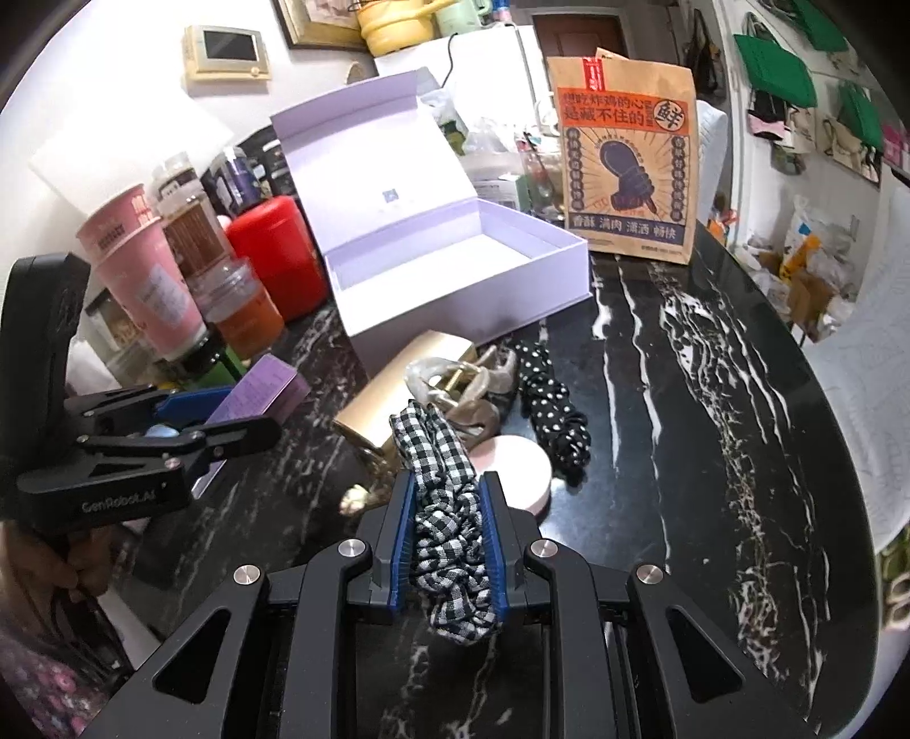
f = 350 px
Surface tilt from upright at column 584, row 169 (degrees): 3 deg
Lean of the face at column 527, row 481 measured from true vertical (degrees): 89 deg
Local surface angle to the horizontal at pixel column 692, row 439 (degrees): 0 deg
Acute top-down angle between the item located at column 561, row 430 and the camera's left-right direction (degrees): 82 deg
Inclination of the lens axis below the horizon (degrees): 41 deg
